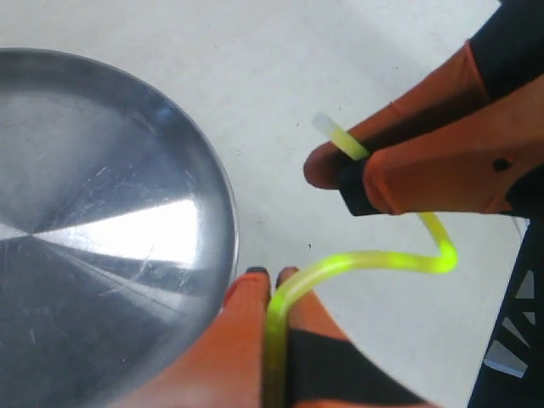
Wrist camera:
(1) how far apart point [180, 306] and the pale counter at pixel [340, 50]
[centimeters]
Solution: 28.6 cm
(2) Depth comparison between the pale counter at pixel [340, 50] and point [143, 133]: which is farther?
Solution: I think the pale counter at pixel [340, 50].
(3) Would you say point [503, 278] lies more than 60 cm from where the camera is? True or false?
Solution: false
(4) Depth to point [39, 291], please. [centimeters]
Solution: The camera is 24.9 cm from point [39, 291].
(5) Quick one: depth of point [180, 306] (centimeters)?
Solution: 27.0 cm from the camera.
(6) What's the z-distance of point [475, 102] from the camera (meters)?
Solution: 0.117 m or so.
